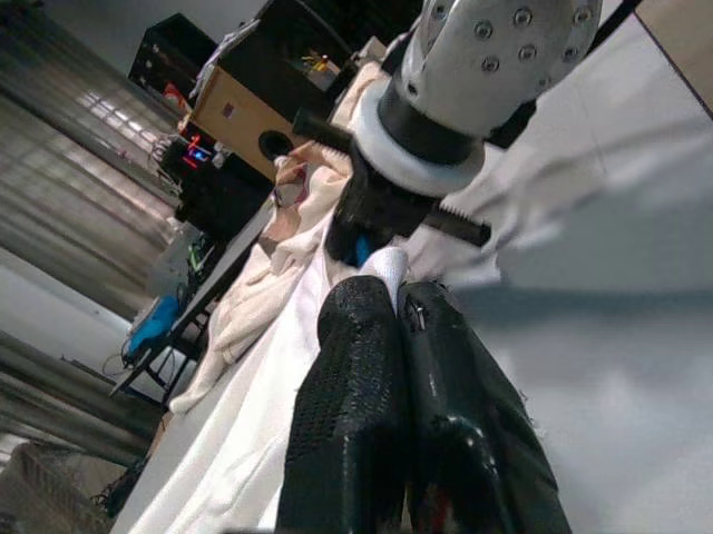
Operator: How far does the camera sit from the spot at pixel (x=612, y=345)? Use a full sentence.
Robot: Looking through the camera, the spot at pixel (x=612, y=345) is about 14.6 cm away.
Operator: Guess how far the spot at pixel (x=521, y=29) is from the lens. Use a full sentence.
Robot: As far as I can tell, the spot at pixel (x=521, y=29) is 13.6 cm from the camera.
Operator: Camera distance of the spot at pixel (x=49, y=477)? Use a full sentence.
Robot: The camera is separated from the spot at pixel (x=49, y=477) by 129.2 cm.
